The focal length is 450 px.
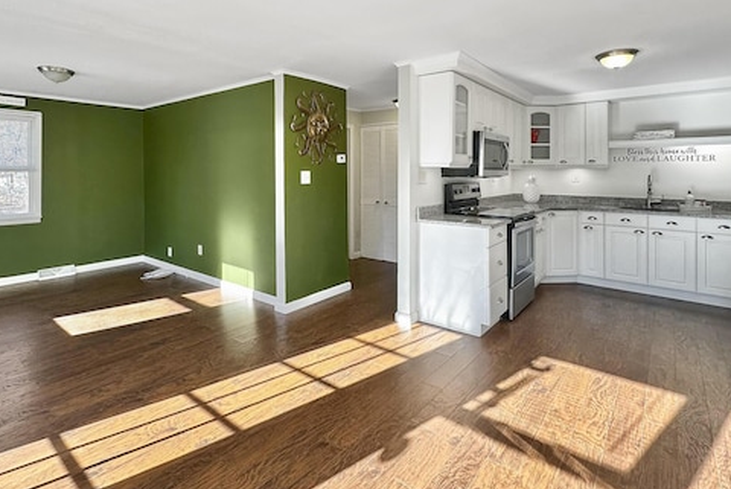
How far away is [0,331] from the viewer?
148 inches

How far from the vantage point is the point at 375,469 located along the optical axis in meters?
2.15

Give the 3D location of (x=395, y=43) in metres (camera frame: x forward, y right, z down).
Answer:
(3.36, 0.22, -1.53)

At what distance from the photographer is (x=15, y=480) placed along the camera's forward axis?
1976 mm

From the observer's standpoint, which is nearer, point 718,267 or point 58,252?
point 718,267

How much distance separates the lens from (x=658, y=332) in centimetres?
402

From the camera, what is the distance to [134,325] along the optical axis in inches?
158

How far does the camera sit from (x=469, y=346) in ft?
12.0

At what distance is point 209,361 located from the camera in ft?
10.8

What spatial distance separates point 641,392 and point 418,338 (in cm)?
153

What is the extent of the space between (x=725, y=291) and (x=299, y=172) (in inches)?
170

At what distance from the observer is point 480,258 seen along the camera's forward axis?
3849 millimetres

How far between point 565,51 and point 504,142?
1360 millimetres

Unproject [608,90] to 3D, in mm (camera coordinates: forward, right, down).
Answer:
(5344, 2797, -1796)

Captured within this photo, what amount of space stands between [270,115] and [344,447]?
330 centimetres

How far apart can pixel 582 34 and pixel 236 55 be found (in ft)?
8.77

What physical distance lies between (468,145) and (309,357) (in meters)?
2.38

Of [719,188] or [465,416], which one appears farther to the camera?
[719,188]

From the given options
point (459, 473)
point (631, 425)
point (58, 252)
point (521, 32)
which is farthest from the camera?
point (58, 252)

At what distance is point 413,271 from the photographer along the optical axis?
4.14m

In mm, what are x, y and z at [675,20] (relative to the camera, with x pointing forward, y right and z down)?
(3045, 2035, -1485)

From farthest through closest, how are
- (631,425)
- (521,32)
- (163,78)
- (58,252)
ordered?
(58,252), (163,78), (521,32), (631,425)

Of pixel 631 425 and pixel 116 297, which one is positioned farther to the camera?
pixel 116 297
